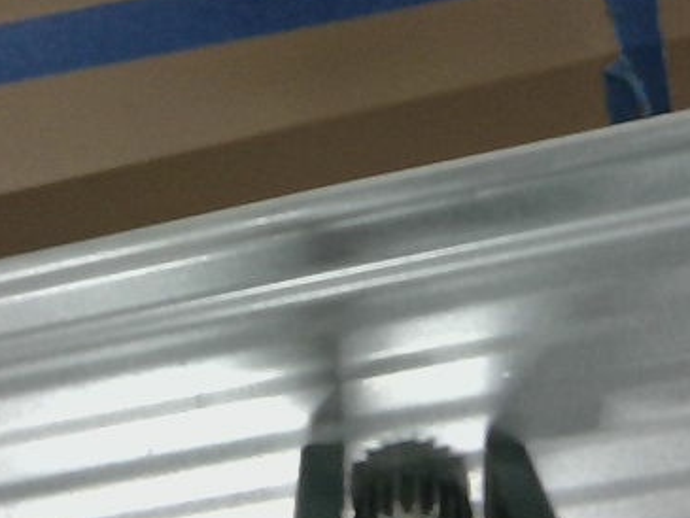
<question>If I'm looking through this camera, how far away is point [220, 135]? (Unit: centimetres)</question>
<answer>14.7 cm</answer>
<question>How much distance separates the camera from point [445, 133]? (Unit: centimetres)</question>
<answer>14.4 cm</answer>
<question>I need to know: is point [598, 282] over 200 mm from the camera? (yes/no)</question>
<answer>No</answer>
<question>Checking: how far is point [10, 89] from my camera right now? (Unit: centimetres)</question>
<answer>14.8 cm</answer>
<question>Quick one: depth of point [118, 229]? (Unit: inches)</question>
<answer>6.0 in</answer>
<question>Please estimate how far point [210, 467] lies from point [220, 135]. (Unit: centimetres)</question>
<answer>6.0 cm</answer>
